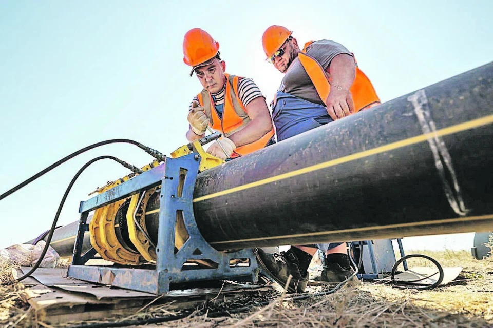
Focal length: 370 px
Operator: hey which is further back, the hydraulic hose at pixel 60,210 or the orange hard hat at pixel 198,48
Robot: The orange hard hat
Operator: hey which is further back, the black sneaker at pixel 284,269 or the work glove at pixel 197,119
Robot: The work glove
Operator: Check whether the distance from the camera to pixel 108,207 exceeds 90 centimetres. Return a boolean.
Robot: True
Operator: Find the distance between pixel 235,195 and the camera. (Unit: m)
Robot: 1.216 metres
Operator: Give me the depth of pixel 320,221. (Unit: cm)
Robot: 106.2 centimetres
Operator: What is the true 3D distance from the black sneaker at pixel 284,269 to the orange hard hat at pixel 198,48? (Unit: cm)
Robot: 136.1 centimetres
